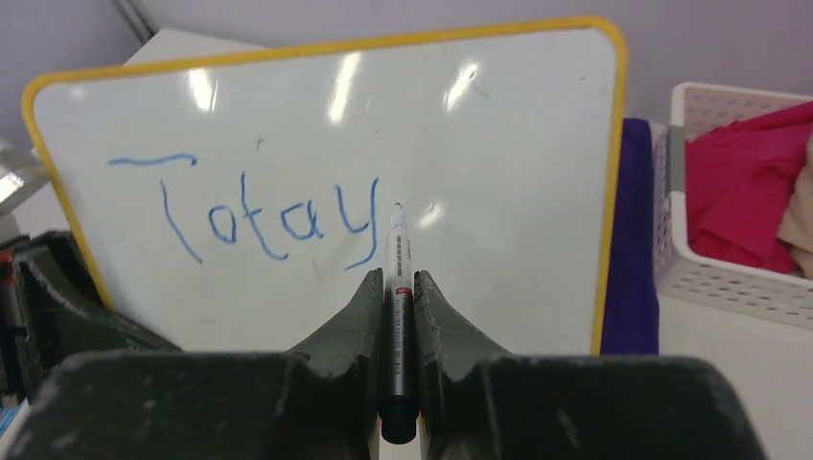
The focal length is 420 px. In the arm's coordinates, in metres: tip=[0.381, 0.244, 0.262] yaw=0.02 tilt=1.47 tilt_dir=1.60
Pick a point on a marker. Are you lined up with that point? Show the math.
Marker: at (399, 278)
Going straight down, the gripper lands at: (399, 278)
Error right in the picture ~ 0.001 m
Error up in the picture ~ -0.004 m
Picture right, in the arm's axes = (cos(yaw), sin(yaw)) = (cos(0.02), sin(0.02)) = (1.000, 0.020)
Picture up, in the arm's axes = (-sin(yaw), cos(yaw)) = (-0.020, 1.000)
Move = error right * picture right + error up * picture up = 0.001 * (1.000, 0.020) + (-0.004) * (-0.020, 1.000) = (0.001, -0.004) m
Target = tip + move = (0.381, 0.244) + (0.001, -0.004) = (0.382, 0.240) m
Distance to move = sqrt(0.001**2 + (-0.004)**2) = 0.004 m
Lined up (within 0.02 m)? 0.004 < 0.02, so yes
